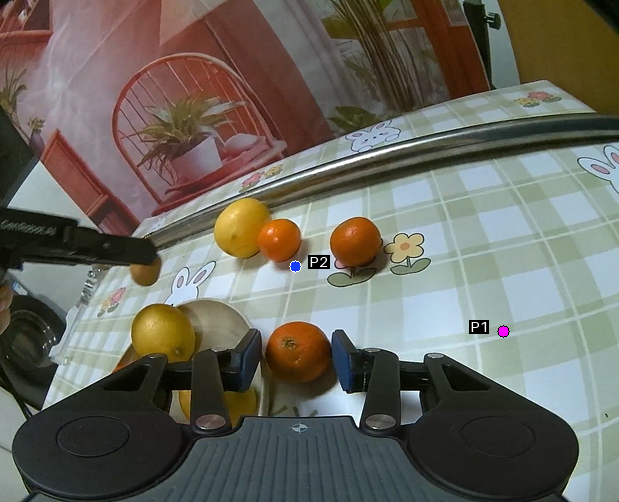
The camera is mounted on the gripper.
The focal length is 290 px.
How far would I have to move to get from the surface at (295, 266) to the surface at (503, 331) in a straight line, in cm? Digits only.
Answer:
17.2
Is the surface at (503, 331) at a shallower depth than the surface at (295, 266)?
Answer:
yes
